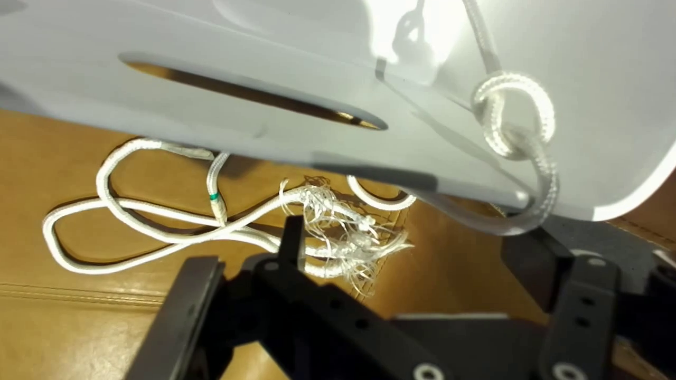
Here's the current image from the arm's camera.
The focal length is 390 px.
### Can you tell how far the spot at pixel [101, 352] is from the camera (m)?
around 0.341 m

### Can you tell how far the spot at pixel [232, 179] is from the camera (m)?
around 0.290 m

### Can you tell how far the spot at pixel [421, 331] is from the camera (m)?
around 0.090 m

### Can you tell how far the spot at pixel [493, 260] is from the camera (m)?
around 0.232 m

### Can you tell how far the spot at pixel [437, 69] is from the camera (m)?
around 0.267 m

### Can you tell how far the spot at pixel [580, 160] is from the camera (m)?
around 0.165 m

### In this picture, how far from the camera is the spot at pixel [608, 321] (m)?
around 0.084 m

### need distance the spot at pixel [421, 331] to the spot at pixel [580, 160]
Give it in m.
around 0.121 m

